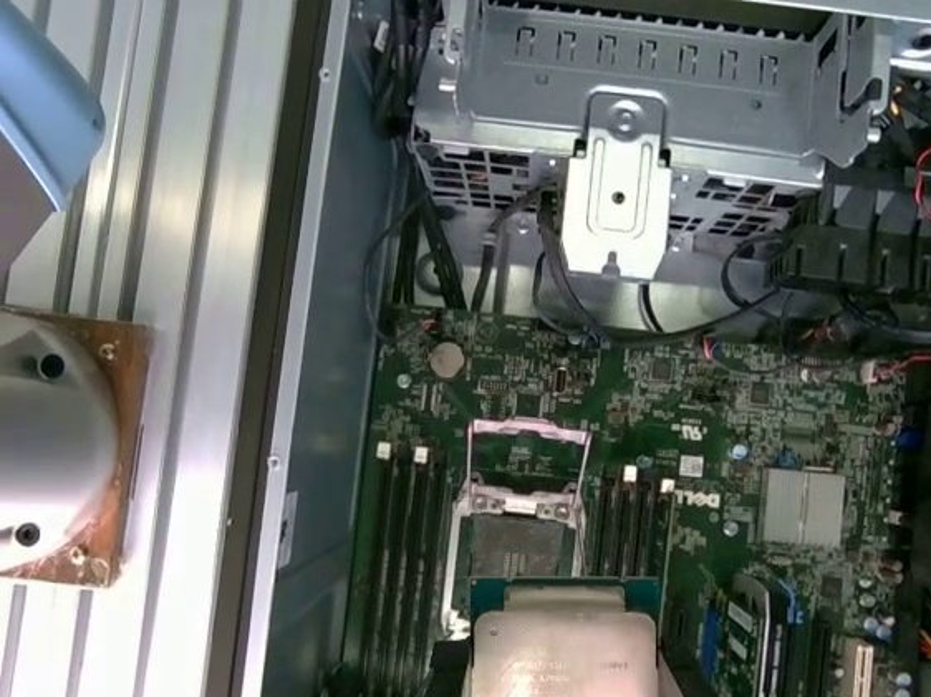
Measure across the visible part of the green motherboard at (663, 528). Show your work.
Actual size ≈ 30.4 cm
Edges: (359, 502), (889, 548)
Size in the image = √((889 - 359)² + (548 - 502)²) = 532 px
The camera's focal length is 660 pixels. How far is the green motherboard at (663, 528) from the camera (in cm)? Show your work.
Depth = focal length · actual size / size in the image = 660 · 30.4 / 532 = 37.7 cm
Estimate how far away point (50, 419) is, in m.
0.34
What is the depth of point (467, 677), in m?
0.14
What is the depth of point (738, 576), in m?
0.35
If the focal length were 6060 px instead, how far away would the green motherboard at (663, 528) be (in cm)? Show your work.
Depth = focal length · actual size / size in the image = 6060 · 30.4 / 532 = 346.3 cm
